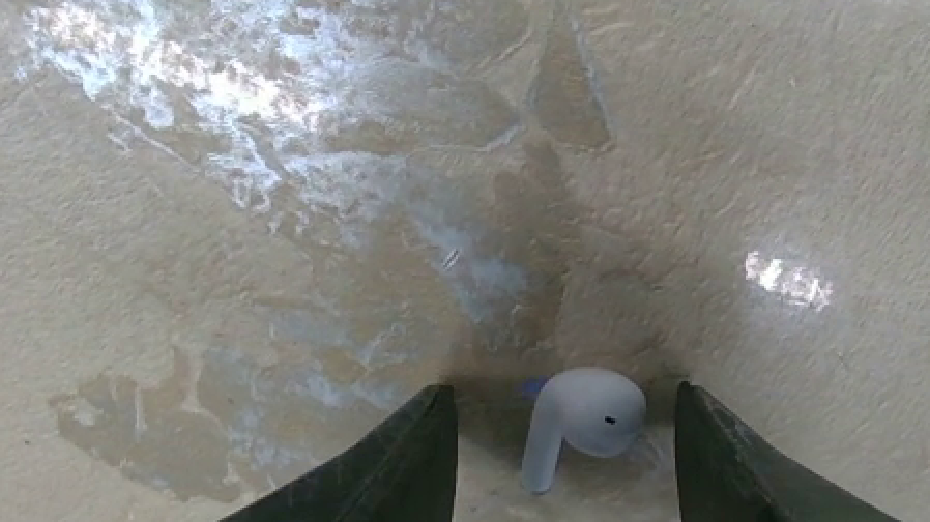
Fingertips to the earbud at column 589, row 407: how far? Measure in meters. Answer: 0.005 m
